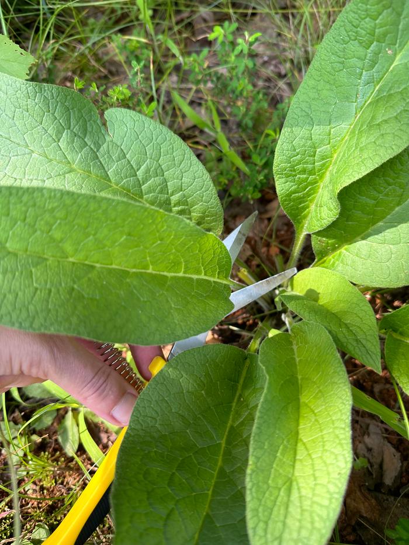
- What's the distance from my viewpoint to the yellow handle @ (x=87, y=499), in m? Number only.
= 0.289
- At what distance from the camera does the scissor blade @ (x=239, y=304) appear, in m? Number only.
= 0.338
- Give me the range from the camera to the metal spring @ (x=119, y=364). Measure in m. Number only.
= 0.331
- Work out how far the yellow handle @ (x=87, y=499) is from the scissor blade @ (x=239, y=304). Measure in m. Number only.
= 0.110
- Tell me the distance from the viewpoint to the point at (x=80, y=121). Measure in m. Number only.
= 0.312
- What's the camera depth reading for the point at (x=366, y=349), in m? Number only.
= 0.280
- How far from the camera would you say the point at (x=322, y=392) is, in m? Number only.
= 0.270
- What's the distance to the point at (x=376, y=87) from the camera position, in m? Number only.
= 0.300
